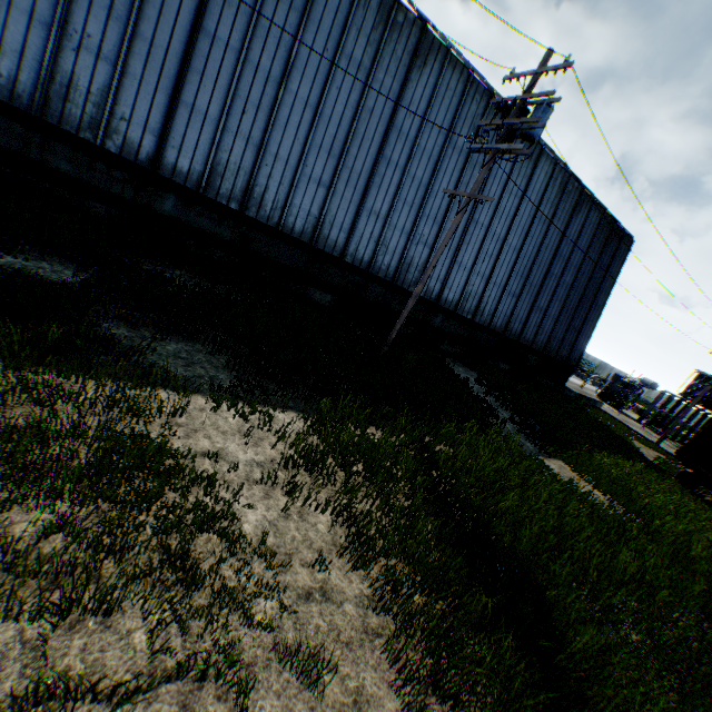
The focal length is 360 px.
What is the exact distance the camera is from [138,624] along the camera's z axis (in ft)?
9.43

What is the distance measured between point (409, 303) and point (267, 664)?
32.2ft

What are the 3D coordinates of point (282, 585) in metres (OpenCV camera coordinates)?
(-0.77, 2.40, 3.71)

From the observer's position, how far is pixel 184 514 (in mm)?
3656

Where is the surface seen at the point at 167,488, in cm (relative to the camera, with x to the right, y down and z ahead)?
(-217, 153, 409)

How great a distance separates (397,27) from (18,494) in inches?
708

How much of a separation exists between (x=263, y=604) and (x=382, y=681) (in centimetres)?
132

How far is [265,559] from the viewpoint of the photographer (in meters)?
3.83

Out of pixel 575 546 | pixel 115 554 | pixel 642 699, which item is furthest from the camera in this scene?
pixel 575 546

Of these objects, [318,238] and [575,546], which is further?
[318,238]

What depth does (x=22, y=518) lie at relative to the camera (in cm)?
315

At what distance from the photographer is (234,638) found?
3.10 m

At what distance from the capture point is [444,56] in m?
14.8

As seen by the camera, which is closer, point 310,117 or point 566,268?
point 310,117

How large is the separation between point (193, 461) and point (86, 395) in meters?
1.60

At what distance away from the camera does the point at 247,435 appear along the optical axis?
17.3 ft

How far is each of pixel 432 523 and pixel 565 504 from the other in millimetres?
4398

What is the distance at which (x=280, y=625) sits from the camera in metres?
3.37

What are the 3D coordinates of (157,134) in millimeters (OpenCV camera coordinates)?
(-6236, -6970, 11180)

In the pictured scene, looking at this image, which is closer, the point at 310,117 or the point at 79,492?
the point at 79,492

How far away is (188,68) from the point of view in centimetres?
1110

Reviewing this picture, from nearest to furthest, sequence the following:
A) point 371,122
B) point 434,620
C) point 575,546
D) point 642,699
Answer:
1. point 434,620
2. point 642,699
3. point 575,546
4. point 371,122

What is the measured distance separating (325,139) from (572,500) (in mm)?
14136
